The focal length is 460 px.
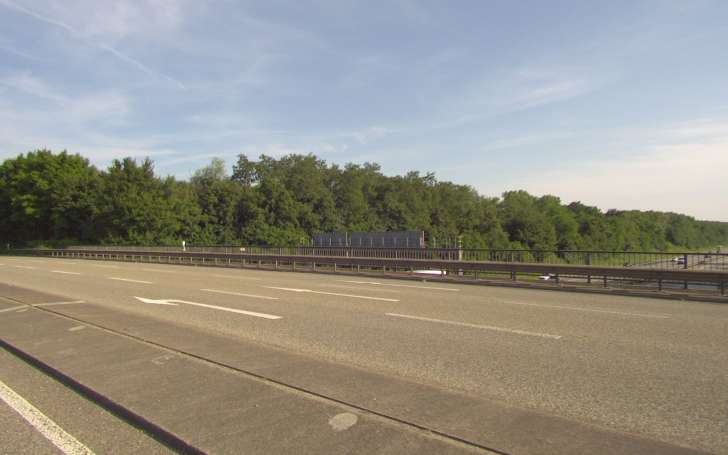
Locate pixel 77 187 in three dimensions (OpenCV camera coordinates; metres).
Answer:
(-32.70, -4.40, 50.08)

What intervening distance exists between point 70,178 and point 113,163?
943 centimetres

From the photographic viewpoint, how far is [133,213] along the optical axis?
42.0 metres

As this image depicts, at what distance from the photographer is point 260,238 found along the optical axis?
5384cm

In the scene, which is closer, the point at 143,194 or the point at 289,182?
the point at 143,194

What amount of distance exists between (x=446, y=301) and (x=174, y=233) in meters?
40.4

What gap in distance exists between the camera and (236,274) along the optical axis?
20.4 meters

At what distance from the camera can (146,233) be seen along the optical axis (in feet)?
144

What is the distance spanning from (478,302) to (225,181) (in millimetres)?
58115

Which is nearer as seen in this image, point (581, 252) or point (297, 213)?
point (581, 252)

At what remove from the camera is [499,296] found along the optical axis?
12.3 metres

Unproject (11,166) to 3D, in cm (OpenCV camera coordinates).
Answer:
(-4398, -739, 5406)

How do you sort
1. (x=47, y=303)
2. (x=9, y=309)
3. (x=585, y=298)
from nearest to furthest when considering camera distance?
(x=9, y=309) → (x=47, y=303) → (x=585, y=298)

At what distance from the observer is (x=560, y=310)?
9.73m

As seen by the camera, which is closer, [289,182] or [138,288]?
[138,288]

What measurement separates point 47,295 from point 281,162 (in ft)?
181

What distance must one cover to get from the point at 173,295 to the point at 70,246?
44.7 metres

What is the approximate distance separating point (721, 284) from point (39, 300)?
17.0m

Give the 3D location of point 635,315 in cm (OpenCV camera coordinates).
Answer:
(521, 165, 925)

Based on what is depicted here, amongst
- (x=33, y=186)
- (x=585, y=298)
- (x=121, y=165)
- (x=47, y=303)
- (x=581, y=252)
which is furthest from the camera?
(x=33, y=186)

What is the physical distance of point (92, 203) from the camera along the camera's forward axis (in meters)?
50.8

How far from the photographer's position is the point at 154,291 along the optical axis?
39.6 ft

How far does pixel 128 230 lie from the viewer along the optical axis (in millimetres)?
43359
